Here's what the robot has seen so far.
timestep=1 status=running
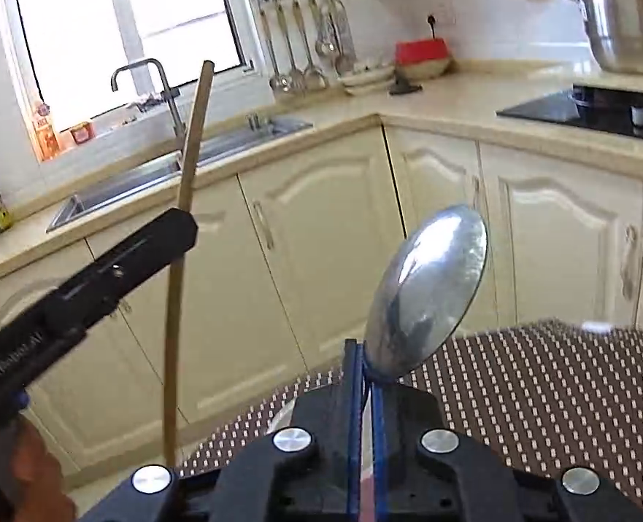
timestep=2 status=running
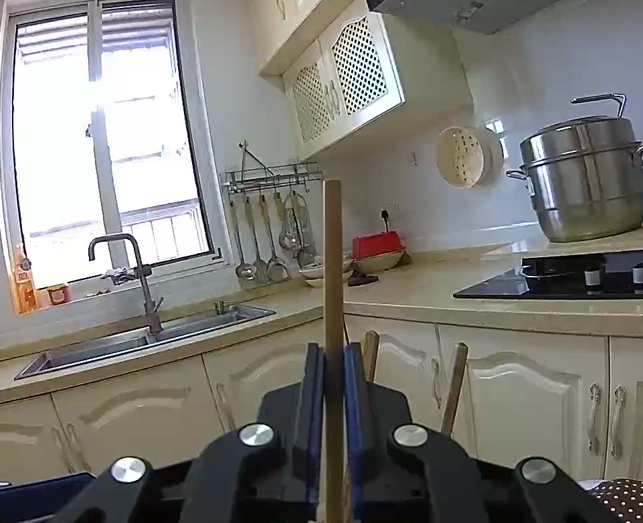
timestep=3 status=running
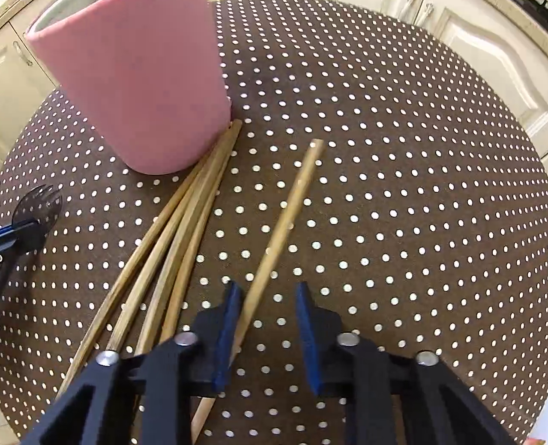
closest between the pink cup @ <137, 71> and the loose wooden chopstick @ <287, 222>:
pink cup
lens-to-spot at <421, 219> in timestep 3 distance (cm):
13.1
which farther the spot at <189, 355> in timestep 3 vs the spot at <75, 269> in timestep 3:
spot at <75, 269> in timestep 3
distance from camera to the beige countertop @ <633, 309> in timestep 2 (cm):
47.2
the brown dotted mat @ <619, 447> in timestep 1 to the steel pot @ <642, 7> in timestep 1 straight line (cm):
72.6
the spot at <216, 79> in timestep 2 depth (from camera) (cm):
159.5
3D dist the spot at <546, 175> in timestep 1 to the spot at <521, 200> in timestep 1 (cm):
9.7
